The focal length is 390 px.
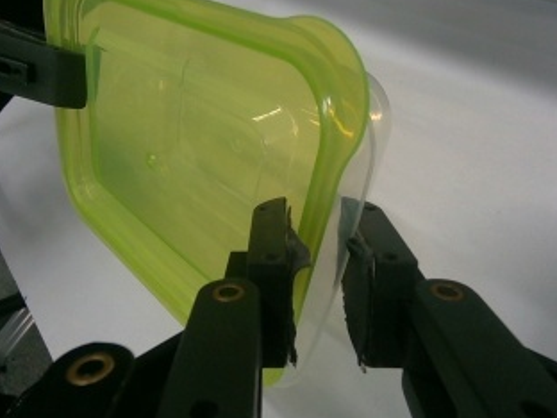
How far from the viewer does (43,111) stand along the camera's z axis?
1.099 ft

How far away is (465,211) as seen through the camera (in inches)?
6.46

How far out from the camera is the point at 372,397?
6.10 inches

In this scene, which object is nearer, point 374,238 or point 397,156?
point 374,238

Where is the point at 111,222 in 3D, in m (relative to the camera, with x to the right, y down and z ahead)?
(-0.080, 0.006, 0.185)

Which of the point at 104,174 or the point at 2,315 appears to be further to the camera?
the point at 2,315

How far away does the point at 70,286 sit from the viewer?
0.814ft

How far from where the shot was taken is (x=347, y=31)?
224 millimetres

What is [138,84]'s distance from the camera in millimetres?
162

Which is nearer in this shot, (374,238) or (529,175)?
(374,238)

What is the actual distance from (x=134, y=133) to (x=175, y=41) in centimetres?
4.9

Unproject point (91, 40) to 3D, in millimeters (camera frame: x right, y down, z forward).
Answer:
(-76, -69, 158)

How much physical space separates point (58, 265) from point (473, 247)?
25.0 centimetres

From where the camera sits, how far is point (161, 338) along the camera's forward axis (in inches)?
8.11

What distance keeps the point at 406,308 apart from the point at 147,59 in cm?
13.5

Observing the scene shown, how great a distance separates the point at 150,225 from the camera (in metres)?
0.187
